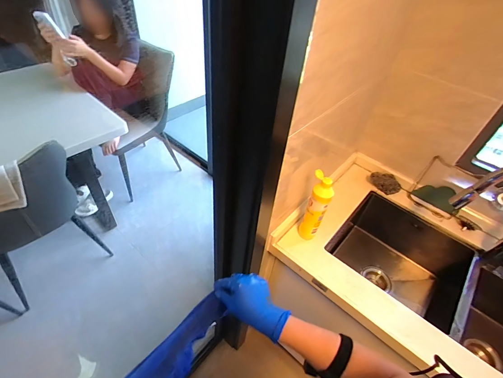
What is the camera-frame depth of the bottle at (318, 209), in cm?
81.0
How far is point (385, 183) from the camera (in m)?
1.040
